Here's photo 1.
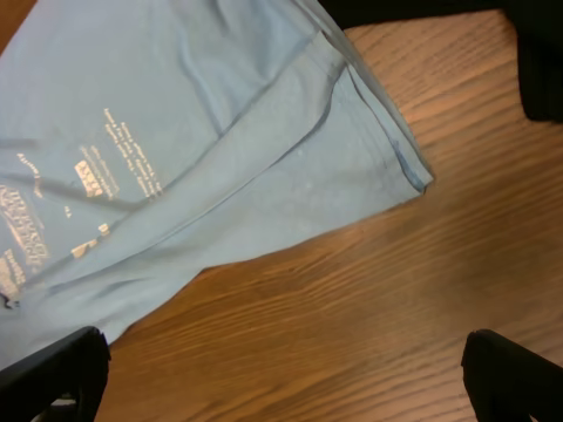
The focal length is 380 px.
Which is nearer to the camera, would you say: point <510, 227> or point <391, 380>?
Closer: point <510, 227>
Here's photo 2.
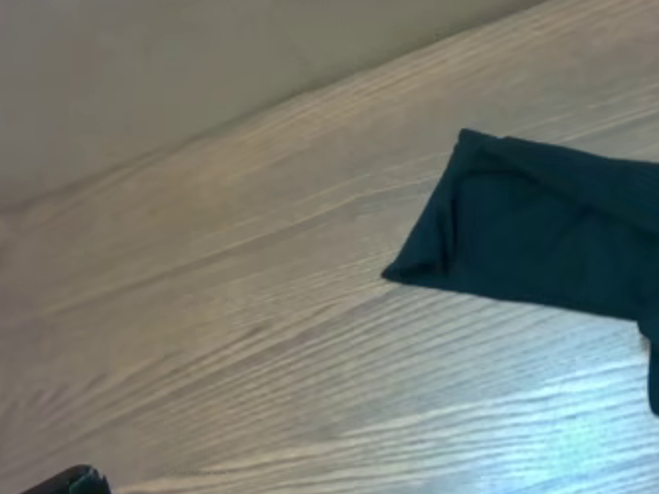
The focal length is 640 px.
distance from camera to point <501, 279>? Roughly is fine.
The camera is 531 mm from point <501, 279>.
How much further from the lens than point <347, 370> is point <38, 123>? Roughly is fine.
157 mm.
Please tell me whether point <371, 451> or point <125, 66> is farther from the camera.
Probably point <125, 66>.
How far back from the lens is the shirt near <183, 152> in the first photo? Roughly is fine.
339 mm.
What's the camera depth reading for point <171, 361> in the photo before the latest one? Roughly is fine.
I'd estimate 381 mm.
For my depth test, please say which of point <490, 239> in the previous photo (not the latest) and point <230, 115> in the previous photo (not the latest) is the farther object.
Point <230, 115> in the previous photo (not the latest) is deeper.
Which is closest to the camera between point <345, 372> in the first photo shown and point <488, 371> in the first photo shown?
Point <488, 371> in the first photo shown is nearer the lens.
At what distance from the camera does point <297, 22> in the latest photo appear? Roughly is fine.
Its depth is about 646 mm.
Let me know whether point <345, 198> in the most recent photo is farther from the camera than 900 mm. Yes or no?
No.
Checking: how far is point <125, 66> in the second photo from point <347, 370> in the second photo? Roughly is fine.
That's roughly 373 mm.
